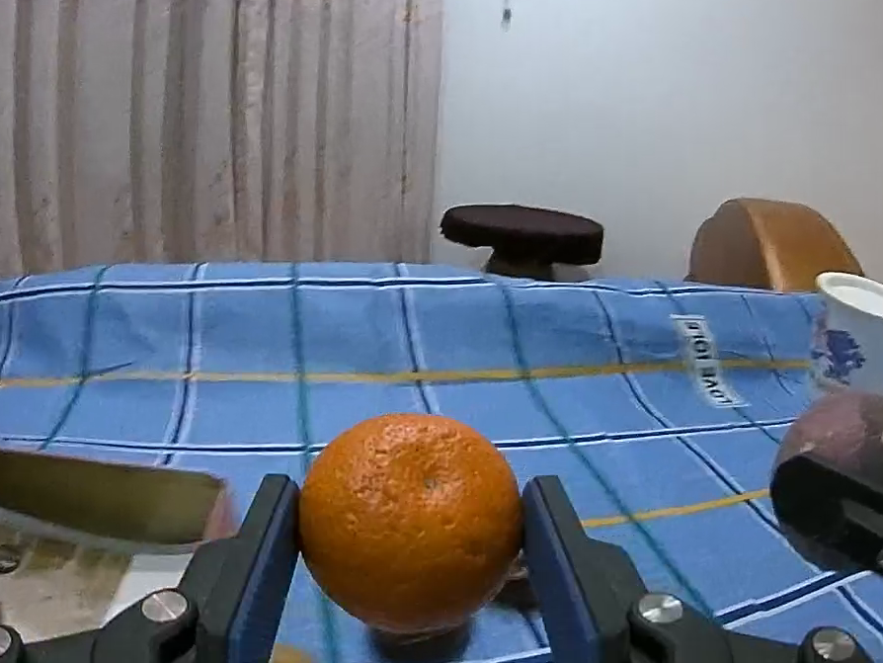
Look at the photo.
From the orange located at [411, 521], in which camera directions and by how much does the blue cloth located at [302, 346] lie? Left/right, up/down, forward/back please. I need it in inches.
Left: 2.9 inches, then up: 1.0 inches, then forward: 12.4 inches
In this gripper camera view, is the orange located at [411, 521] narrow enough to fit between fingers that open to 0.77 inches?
Nope
